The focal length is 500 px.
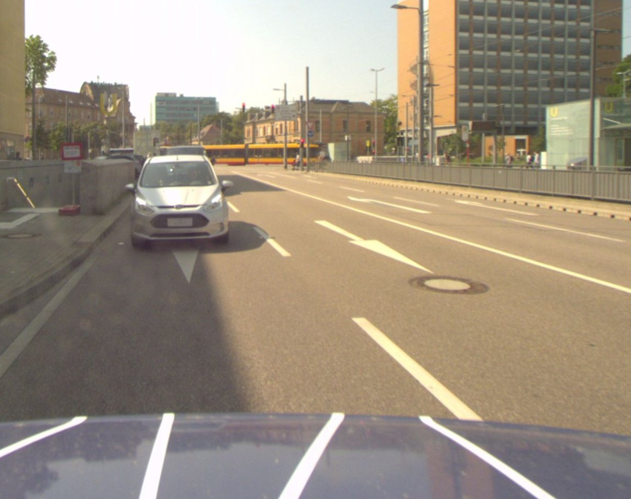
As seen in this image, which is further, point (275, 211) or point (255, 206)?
point (255, 206)

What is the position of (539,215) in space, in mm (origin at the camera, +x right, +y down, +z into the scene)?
(5547, -1038, 15586)

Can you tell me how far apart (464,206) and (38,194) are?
13575 mm

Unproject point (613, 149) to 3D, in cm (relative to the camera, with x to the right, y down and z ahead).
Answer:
(1499, -566, 3180)

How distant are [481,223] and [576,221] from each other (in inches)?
111

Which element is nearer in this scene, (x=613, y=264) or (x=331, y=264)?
(x=331, y=264)

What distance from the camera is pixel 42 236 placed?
886 cm

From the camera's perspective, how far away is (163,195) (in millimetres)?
8349

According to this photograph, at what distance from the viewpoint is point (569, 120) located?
108 ft

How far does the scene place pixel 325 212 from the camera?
14.0 meters

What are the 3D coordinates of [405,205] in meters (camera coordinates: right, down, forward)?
(2.52, -1.42, 16.87)

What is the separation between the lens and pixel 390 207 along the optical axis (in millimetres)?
16011

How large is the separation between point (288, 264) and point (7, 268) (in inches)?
162

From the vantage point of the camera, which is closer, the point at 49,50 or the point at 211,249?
the point at 211,249

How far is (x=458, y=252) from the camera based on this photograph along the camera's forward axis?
29.2 ft

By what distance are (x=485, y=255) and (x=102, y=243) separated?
6445 mm

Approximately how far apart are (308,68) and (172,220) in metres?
38.1

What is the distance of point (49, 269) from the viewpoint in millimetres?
6456

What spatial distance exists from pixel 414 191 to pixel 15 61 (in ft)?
102

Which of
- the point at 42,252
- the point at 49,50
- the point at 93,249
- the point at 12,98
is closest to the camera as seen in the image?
the point at 42,252

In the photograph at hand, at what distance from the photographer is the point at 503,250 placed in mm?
9502

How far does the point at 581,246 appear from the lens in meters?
10.5

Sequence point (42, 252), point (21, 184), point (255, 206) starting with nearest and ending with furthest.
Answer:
point (42, 252), point (21, 184), point (255, 206)
